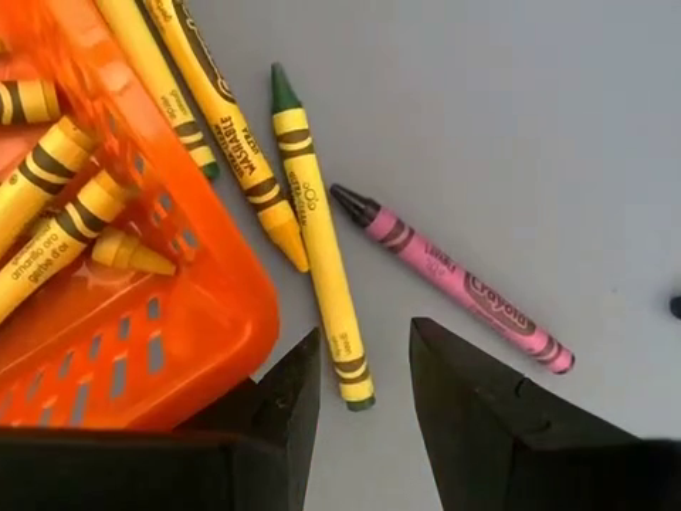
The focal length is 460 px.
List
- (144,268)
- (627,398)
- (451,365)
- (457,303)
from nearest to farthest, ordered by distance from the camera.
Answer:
(451,365) → (144,268) → (457,303) → (627,398)

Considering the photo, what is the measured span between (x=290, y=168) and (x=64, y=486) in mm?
93

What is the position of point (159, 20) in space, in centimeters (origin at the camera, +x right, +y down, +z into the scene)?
(-4.3, -5.5, 10.6)

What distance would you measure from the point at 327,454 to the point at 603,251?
0.111 m

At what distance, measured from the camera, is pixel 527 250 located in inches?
5.80

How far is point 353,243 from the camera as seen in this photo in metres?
0.130

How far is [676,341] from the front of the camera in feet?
0.552

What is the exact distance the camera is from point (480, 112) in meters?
0.139

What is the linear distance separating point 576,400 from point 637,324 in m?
0.034

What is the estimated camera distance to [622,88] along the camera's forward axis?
15.4cm

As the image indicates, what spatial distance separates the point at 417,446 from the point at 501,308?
49 millimetres

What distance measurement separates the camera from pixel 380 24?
128mm

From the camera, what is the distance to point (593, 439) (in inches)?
2.27

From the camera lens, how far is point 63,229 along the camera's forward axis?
0.307 feet

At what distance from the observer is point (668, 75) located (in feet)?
0.522

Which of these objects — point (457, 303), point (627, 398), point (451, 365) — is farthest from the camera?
point (627, 398)

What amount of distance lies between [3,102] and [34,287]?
39 mm

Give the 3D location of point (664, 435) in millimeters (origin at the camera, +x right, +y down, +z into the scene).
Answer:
(116, 64, 170)

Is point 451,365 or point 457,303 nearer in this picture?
point 451,365

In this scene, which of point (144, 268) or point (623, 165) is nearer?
point (144, 268)

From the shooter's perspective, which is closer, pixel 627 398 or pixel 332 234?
pixel 332 234

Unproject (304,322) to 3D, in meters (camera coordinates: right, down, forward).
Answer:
(-0.010, 0.019, 0.127)

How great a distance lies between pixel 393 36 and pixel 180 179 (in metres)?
0.091
